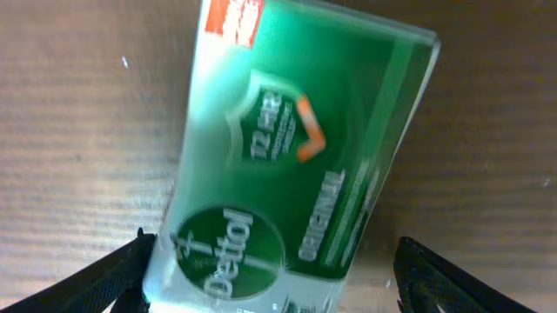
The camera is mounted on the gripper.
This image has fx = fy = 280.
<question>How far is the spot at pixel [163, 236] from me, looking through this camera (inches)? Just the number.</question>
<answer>3.0</answer>
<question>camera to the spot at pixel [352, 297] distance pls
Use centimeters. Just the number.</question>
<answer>10.5</answer>
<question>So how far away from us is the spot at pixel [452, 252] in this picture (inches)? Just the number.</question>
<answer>3.9</answer>
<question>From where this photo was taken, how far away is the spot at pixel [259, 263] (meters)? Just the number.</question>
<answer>0.074</answer>
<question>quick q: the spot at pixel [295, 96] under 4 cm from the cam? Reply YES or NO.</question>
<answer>NO</answer>
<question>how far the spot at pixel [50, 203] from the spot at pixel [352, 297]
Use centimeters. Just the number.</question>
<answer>11.8</answer>
